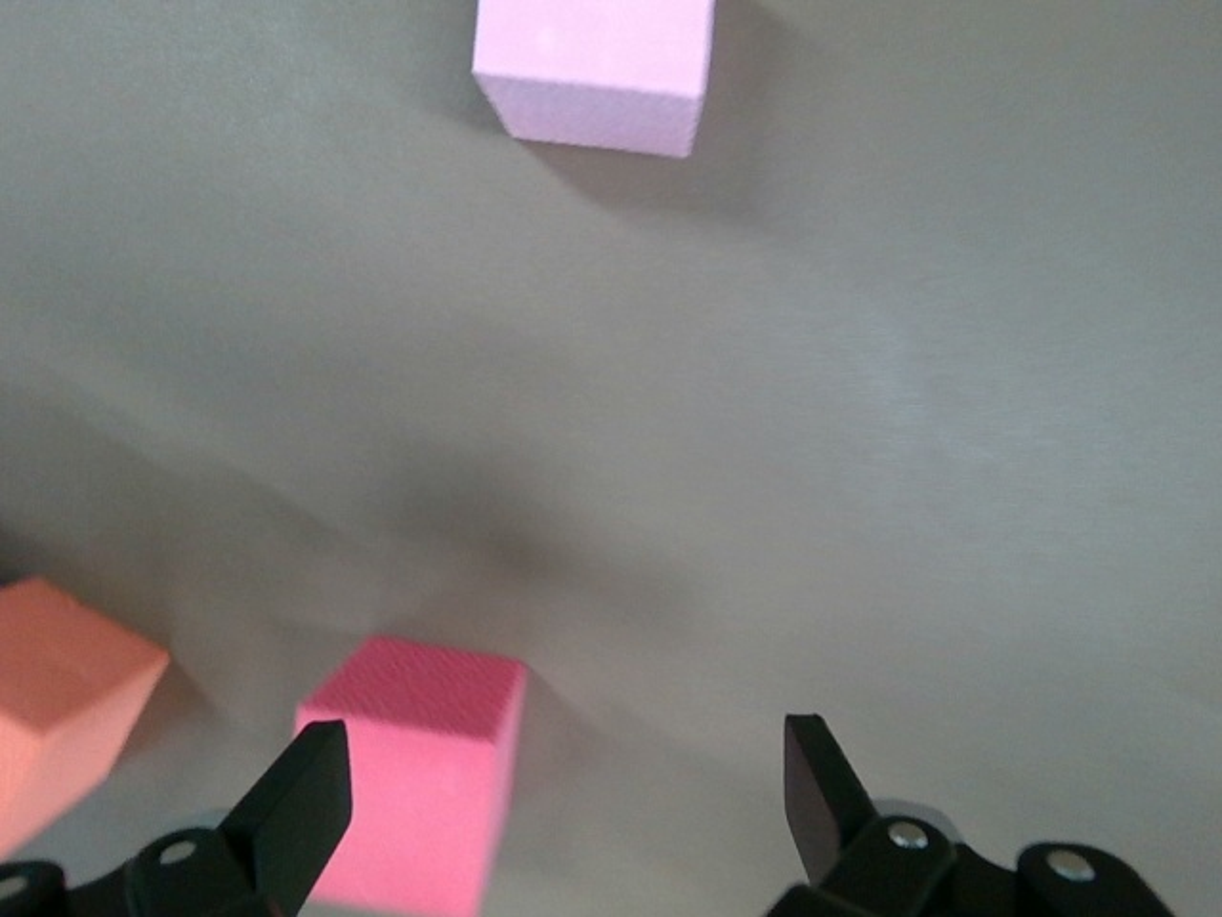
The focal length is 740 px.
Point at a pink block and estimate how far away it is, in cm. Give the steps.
Pixel: (596, 67)
Endpoints: (476, 79), (707, 79)
Apparent size = 707 - 476 = 231 px
Physical size ≈ 6.2 cm
Depth = focal length · physical size / apparent size = 740 · 6.2 / 231 = 19.9 cm
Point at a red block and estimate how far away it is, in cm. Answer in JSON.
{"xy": [411, 768], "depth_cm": 21.4}
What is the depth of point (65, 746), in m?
0.24
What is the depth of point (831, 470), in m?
0.26
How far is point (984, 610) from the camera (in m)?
0.26
